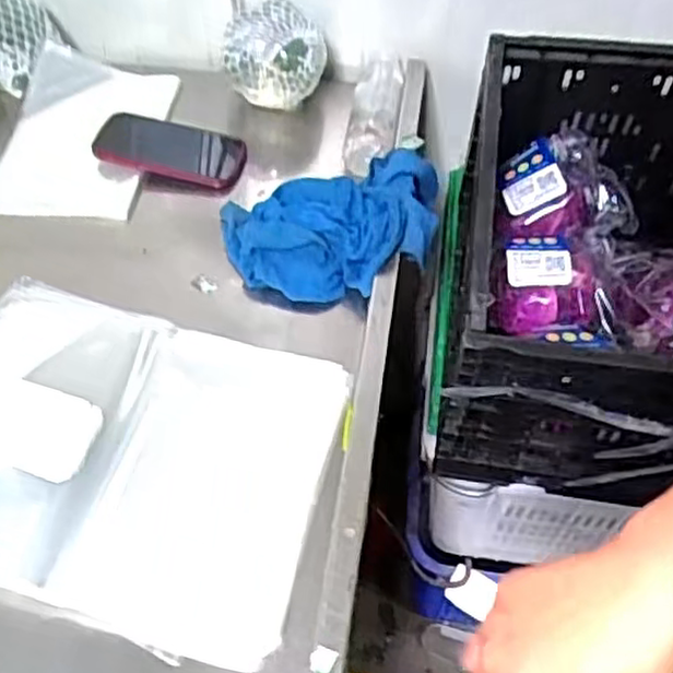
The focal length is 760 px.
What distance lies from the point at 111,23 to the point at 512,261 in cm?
58.1

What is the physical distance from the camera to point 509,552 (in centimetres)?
105.2

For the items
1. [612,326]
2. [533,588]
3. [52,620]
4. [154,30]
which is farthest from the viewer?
[154,30]

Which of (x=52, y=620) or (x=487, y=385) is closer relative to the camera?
(x=52, y=620)

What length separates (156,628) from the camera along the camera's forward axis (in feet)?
1.781

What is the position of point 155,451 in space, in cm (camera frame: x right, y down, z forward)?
(-15.1, 9.6, 62.1)

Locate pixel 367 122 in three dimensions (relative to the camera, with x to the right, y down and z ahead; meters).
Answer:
(0.031, -0.222, 0.816)

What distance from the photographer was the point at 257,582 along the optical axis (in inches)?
22.53

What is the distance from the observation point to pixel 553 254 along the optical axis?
2.591ft

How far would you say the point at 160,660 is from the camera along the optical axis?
52.9 cm

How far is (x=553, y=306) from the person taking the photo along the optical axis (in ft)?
2.556

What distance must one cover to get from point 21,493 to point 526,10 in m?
0.790

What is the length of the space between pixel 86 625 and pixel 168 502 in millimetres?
113

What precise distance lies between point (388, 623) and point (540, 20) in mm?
941

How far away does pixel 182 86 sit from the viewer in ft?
2.938

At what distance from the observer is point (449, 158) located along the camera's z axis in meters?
1.070

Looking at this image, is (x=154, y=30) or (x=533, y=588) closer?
(x=533, y=588)

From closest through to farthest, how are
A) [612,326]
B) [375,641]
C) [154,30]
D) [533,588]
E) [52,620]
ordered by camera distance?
[533,588]
[52,620]
[612,326]
[154,30]
[375,641]

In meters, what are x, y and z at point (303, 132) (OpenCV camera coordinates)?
(-0.042, -0.245, 0.938)

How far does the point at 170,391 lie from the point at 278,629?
0.222 meters

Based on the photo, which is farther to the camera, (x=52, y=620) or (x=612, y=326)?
(x=612, y=326)

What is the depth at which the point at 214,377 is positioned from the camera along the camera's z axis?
0.669m

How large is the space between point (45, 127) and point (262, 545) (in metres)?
0.550
